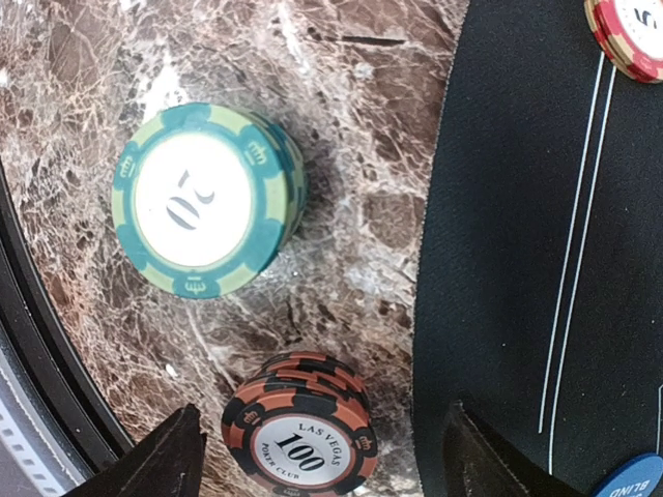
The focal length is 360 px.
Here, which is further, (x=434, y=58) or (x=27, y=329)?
(x=27, y=329)

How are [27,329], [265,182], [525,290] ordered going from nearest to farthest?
[265,182] → [525,290] → [27,329]

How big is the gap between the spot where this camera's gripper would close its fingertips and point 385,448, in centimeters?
2.9

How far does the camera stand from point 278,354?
103mm

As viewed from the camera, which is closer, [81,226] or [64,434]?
[81,226]

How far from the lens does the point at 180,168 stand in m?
0.064

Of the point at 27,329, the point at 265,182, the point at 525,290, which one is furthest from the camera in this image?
the point at 27,329

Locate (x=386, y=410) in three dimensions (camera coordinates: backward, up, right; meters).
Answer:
(-0.103, -0.051, 0.020)

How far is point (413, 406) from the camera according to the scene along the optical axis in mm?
100

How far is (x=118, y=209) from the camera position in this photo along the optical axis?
6.7 centimetres

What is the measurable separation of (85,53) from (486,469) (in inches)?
6.75

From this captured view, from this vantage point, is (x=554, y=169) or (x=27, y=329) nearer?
(x=554, y=169)

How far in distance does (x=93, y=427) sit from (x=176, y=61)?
149mm

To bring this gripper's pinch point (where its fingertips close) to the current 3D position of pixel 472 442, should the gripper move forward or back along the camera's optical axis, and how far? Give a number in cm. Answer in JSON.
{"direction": "back", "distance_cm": 2.1}

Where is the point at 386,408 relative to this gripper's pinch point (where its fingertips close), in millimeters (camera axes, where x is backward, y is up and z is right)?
(-9, 2, 20)

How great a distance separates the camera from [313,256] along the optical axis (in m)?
0.096

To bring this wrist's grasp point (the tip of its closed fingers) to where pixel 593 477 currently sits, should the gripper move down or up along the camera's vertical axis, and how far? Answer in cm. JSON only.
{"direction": "down", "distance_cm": 4.7}

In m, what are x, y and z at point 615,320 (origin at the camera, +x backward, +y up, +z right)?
(-0.088, -0.023, 0.097)

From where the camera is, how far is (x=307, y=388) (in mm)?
82

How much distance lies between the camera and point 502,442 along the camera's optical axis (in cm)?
6.7

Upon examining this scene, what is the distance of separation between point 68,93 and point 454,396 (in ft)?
0.538

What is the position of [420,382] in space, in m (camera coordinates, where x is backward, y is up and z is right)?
(-0.098, -0.040, 0.029)

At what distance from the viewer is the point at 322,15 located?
0.274ft

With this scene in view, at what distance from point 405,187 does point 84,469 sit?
0.196 meters

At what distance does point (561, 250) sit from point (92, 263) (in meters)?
0.149

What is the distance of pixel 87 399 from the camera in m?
0.118

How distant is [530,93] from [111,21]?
134 millimetres
